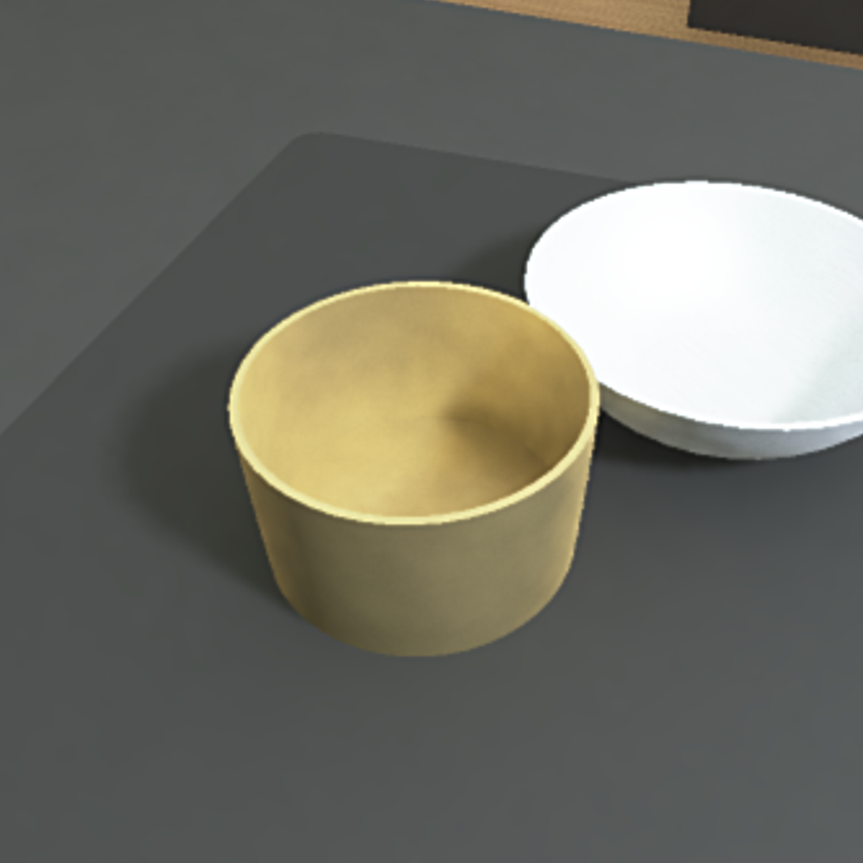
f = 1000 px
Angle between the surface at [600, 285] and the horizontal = 49 deg
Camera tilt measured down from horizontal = 43 deg
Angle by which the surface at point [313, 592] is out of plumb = 3 deg
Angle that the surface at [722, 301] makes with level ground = 35 deg
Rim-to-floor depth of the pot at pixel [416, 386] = 63 millimetres
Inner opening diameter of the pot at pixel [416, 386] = 116 millimetres
